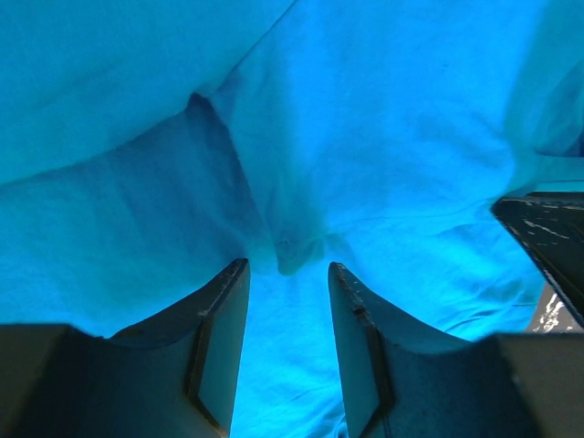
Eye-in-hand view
Question: For pixel (350, 323) and pixel (548, 299), whose distance to the camera is larger?
Answer: Pixel (548, 299)

Question: What's the length of the vector from pixel (495, 238) to pixel (350, 323)? No need to be exact.
Answer: 175mm

Question: Can you tell how far pixel (106, 74) is from the camera? No need to be exact.
Answer: 93mm

Question: Please report the distance between the lens and pixel (294, 275). No need to be exact.
Answer: 167mm

Question: Which is closer to the camera if you compare pixel (203, 144) and pixel (495, 238)?
Answer: Pixel (203, 144)

Question: Where along the depth axis is pixel (452, 237), counting from the camera? No need to be exact.
Answer: 207mm

Question: Kindly provide the distance between pixel (203, 144) and pixel (106, 74). No need to be exact.
Answer: 36mm

